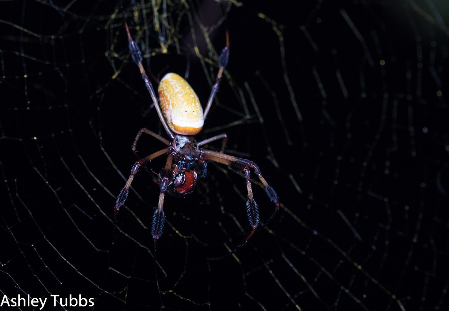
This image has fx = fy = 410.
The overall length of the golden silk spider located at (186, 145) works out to 7.5 cm.
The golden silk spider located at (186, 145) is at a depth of 12.8 cm.
